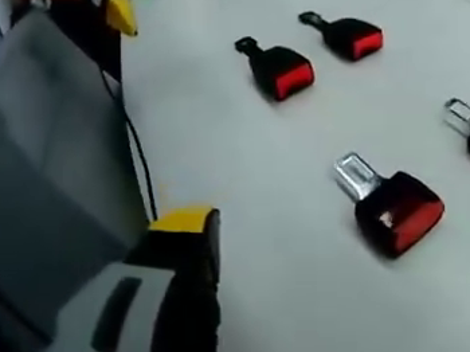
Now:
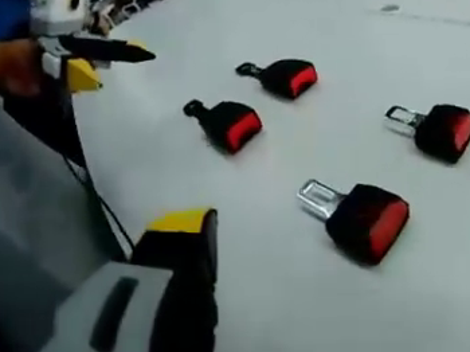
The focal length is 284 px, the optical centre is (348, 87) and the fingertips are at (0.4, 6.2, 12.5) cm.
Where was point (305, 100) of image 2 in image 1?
[365, 64]
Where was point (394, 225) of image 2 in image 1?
[424, 224]
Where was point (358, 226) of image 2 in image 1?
[388, 216]
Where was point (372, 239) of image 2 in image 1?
[398, 234]
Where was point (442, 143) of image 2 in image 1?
out of view
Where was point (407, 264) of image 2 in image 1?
[429, 266]
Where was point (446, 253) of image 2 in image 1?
[466, 266]
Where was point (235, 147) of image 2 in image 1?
[282, 95]
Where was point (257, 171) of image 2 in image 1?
[299, 126]
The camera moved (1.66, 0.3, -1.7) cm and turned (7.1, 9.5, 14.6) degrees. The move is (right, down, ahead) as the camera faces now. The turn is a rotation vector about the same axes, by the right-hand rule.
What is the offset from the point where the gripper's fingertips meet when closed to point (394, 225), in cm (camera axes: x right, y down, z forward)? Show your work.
In image 1: (424, 224)
Lens distortion: too large to triangulate
Depth ≈ 18.1 cm
Right of the camera ≈ 3.2 cm
Down from the camera ≈ 9.6 cm
Offset = (right, down, depth) - fingertips = (3.2, 9.6, 18.1) - (0.4, 6.2, 12.5) = (2.8, 3.4, 5.6) cm
Would the fingertips close on that exact spot? no
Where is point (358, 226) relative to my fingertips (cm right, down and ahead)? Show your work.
In image 1: (388, 216)
Lens distortion: too large to triangulate
Depth ≈ 17.8 cm
Right of the camera ≈ 0.7 cm
Down from the camera ≈ 9.5 cm
Offset = (right, down, depth) - fingertips = (0.7, 9.5, 17.8) - (0.4, 6.2, 12.5) = (0.3, 3.3, 5.3) cm
Would the fingertips close on that exact spot? no
